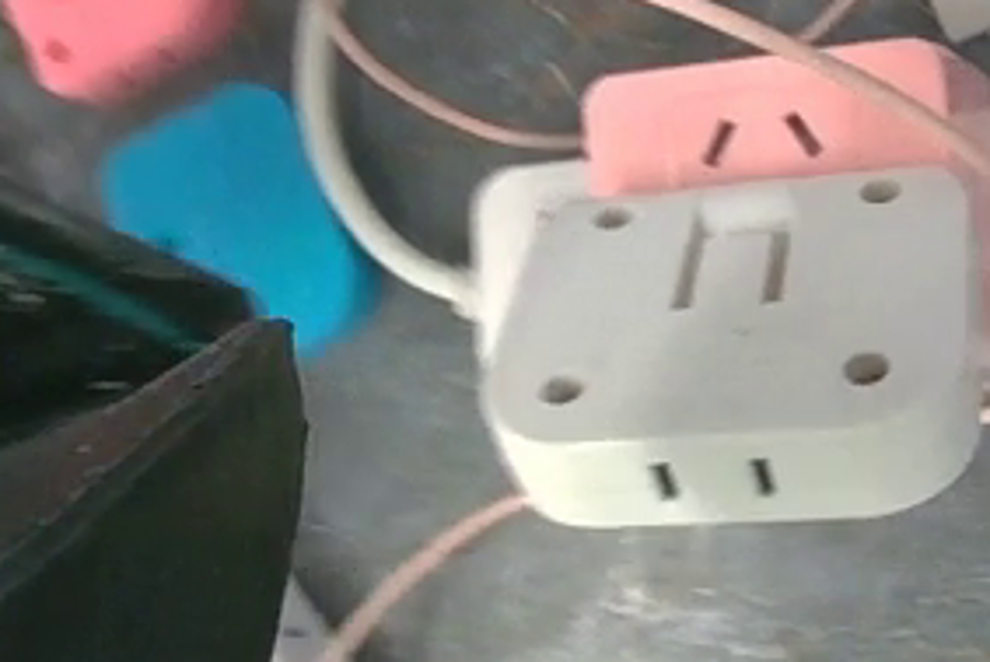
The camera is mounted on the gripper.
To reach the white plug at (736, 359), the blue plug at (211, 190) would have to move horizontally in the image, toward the right.
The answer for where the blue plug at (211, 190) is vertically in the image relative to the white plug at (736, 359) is up.
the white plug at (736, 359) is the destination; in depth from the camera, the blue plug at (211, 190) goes closer
